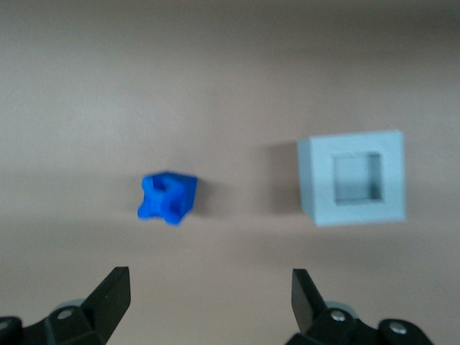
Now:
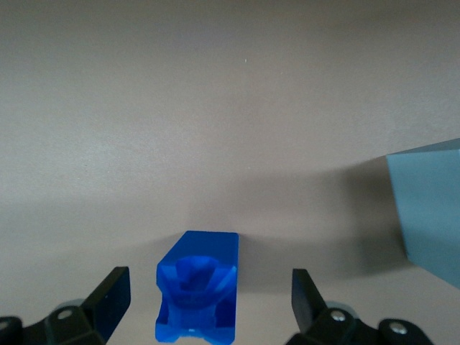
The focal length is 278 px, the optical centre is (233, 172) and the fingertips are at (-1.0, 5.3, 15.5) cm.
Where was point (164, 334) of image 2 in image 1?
[142, 212]
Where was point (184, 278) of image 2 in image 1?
[157, 187]
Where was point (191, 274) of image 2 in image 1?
[161, 185]
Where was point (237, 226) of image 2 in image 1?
[197, 172]
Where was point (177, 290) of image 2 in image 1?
[152, 190]
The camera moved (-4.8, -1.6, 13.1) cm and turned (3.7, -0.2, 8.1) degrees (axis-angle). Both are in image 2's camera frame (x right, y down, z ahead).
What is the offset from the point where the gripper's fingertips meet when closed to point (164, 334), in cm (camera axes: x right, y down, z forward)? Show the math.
Same point in image 1: (142, 212)
Lens distortion: small
With the camera's turn undone = (142, 212) rotated by (-3.7, 0.2, -8.1) degrees = (150, 243)
Parallax in y = 243 - 334 = -91 px
Pixels from centre = 243 - 172 = 71 px
Depth = (focal length * move down - pixels from centre * move ahead) / parallax = (278 * (-1.6) - 71 * 13.1) / (-91) = (-444.8 - 930.1) / (-91) = -1374.9 / (-91) = 15.1 cm
Right of the camera = (x - centre x) * depth / focal length = (164 - 233) * 15.1 / 278 = -3.7 cm
Down from the camera = (y - centre y) * depth / focal length = (334 - 172) * 15.1 / 278 = 8.8 cm
Offset = (right, down, depth) - fingertips = (-3.7, 8.8, 15.1) - (-1.0, 5.3, 15.5) = (-2.7, 3.5, -0.4) cm
If I closed now, would that point be between the fingertips? no
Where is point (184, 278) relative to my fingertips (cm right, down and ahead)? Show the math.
Same point in image 1: (157, 187)
Lens distortion: small
With the camera's turn undone = (157, 187) rotated by (-3.7, 0.2, -8.1) degrees = (162, 216)
Parallax in y = 216 - 278 = -62 px
Pixels from centre = 216 - 172 = 44 px
Depth = (focal length * move down - pixels from centre * move ahead) / parallax = (278 * (-1.6) - 44 * 13.1) / (-62) = (-444.8 - 576.4) / (-62) = -1021.2 / (-62) = 16.5 cm
Right of the camera = (x - centre x) * depth / focal length = (184 - 233) * 16.5 / 278 = -2.9 cm
Down from the camera = (y - centre y) * depth / focal length = (278 - 172) * 16.5 / 278 = 6.3 cm
Offset = (right, down, depth) - fingertips = (-2.9, 6.3, 16.5) - (-1.0, 5.3, 15.5) = (-1.9, 1.0, 1.0) cm
If I closed now, would that point be between the fingertips? maybe
